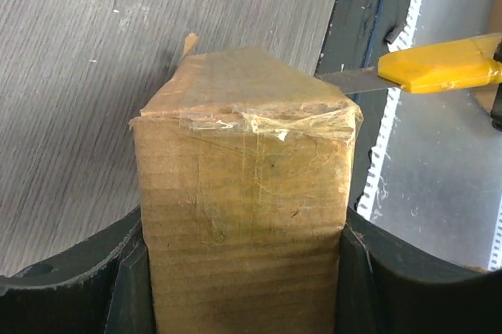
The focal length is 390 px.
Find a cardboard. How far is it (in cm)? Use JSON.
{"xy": [245, 140], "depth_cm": 8.8}
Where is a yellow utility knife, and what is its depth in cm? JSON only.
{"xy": [462, 63], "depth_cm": 11.1}
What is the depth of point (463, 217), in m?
0.54
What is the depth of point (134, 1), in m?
0.25
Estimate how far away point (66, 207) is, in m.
0.23
